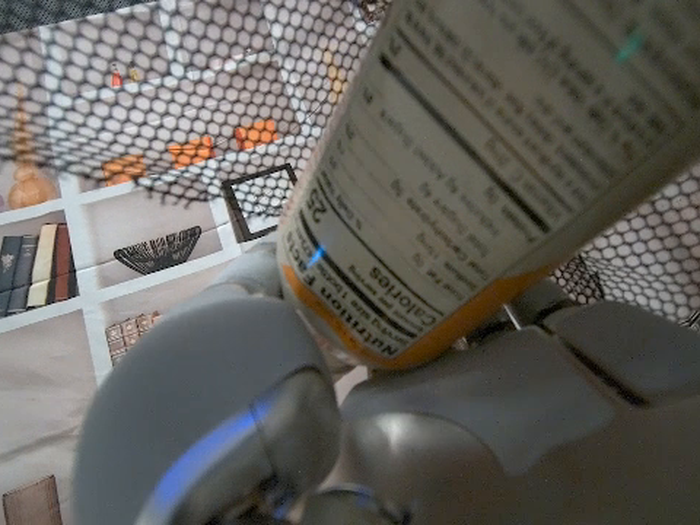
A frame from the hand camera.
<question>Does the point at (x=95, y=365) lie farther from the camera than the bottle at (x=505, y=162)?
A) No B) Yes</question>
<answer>B) Yes</answer>
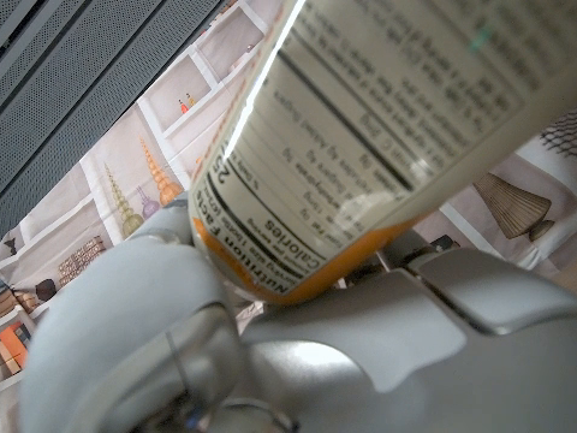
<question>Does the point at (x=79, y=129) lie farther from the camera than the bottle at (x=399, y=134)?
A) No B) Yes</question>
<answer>B) Yes</answer>
